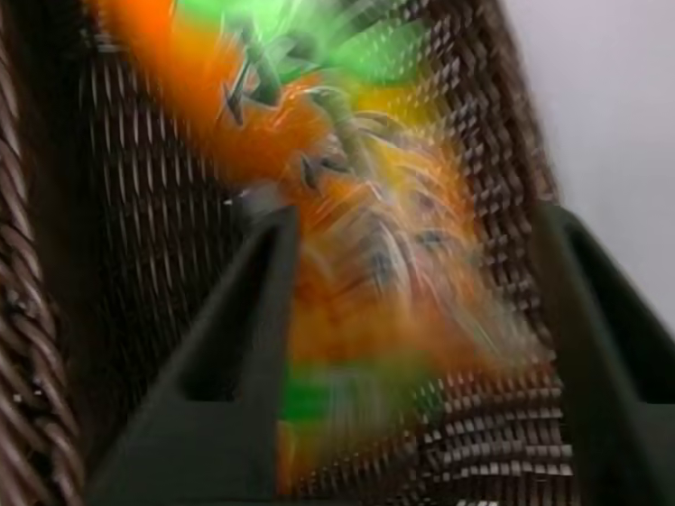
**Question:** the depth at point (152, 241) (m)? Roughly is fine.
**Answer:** Approximately 0.25 m.

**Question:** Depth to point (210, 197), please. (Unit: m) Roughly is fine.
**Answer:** Approximately 0.27 m.

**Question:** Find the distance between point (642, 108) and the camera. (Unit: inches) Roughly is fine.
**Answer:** Approximately 16 in.

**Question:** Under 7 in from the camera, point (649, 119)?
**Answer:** No.

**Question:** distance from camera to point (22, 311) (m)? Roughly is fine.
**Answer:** Approximately 0.17 m.

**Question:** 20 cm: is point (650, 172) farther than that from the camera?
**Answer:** Yes.

